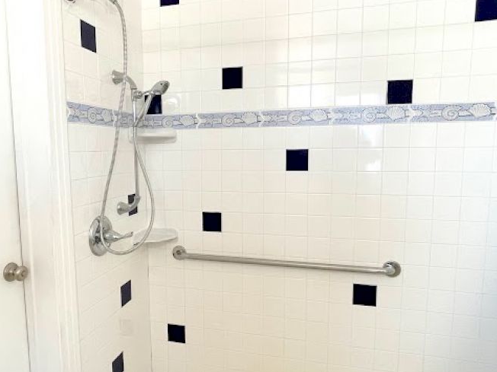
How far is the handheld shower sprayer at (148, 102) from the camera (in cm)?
158.6
